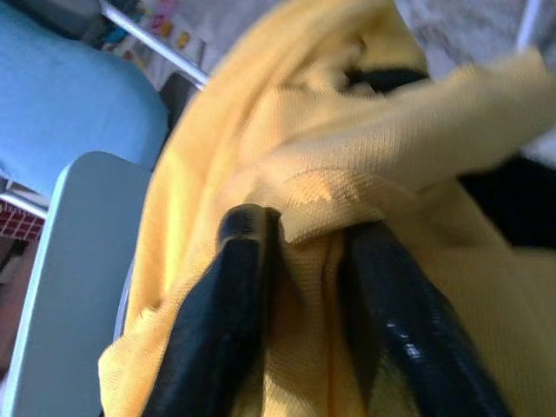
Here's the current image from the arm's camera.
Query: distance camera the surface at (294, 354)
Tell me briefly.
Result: About 73 mm from the camera.
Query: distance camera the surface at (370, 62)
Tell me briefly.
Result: About 195 mm from the camera.
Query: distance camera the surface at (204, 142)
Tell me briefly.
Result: About 175 mm from the camera.
